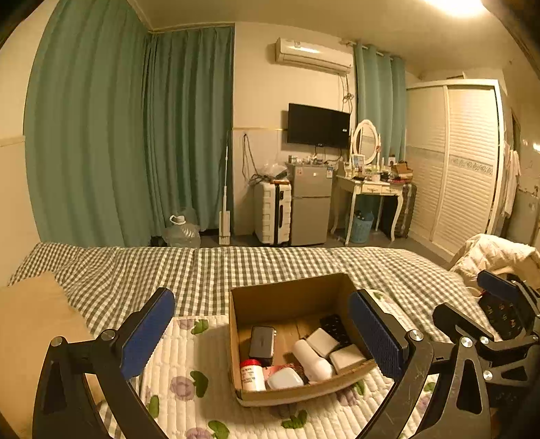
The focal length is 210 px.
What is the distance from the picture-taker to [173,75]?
170.7 centimetres

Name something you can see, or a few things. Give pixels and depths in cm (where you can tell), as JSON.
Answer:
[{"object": "white earbud case", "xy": [285, 378], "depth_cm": 26.3}, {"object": "checked bedspread", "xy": [201, 266], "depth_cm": 53.0}, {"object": "white cylinder", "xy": [311, 361], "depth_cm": 28.8}, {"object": "dark power bank", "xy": [262, 345], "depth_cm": 31.4}, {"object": "black remote", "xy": [334, 326], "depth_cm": 36.7}, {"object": "tan pillow", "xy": [28, 321]}]

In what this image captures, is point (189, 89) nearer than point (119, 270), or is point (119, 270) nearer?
point (119, 270)

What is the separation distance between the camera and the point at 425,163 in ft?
6.712

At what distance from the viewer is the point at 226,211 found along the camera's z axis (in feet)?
7.310

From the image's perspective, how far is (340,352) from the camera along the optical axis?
0.291 metres

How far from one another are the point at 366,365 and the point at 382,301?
26.5cm

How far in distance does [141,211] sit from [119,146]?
0.720 m

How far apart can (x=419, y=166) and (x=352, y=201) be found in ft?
3.922

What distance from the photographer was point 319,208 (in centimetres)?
207.5

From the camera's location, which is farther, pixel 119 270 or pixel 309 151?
pixel 309 151

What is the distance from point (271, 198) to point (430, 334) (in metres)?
1.669

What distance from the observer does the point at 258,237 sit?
214.5 centimetres

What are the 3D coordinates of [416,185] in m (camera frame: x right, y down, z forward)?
(1.868, -0.457, 2.229)

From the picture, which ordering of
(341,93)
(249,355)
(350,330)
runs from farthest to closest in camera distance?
(341,93), (350,330), (249,355)

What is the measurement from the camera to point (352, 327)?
0.336 meters

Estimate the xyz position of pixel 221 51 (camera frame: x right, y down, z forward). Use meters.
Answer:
(-0.491, -1.818, 1.726)

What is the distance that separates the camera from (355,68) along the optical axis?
1.991 m
